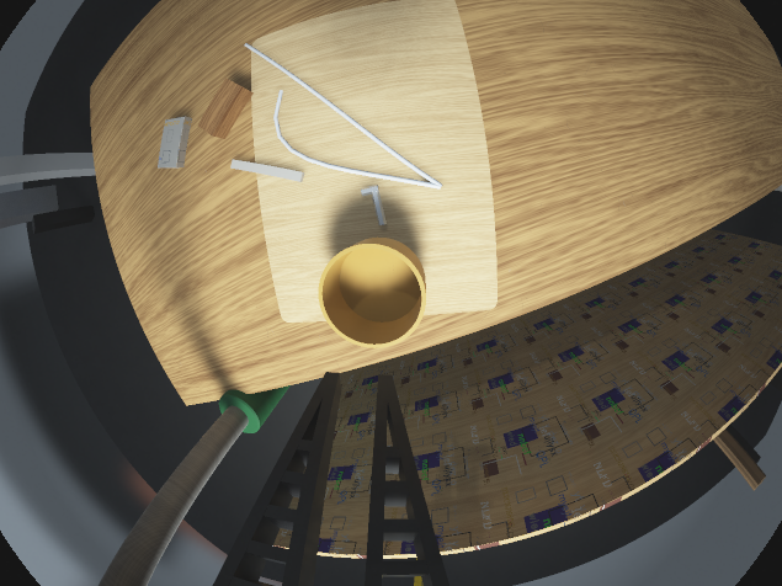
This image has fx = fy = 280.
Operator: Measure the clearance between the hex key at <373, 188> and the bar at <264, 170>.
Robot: roughly 7.5 centimetres
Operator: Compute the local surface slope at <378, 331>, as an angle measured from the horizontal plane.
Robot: roughly 90 deg
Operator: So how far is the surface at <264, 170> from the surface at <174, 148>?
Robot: roughly 17.7 centimetres
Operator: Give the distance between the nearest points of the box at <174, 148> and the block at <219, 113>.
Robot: roughly 4.7 centimetres
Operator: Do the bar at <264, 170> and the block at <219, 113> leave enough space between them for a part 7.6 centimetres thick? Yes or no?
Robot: no
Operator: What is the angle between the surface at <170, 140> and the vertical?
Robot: roughly 90 deg
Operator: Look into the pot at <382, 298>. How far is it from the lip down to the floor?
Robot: roughly 6.0 centimetres
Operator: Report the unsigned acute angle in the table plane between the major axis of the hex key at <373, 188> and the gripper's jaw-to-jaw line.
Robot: roughly 76 deg
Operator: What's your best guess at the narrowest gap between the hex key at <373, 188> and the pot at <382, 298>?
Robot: roughly 1.3 centimetres
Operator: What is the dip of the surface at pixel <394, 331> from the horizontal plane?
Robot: roughly 89 deg
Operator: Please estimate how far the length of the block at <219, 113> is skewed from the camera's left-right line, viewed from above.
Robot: roughly 53 deg
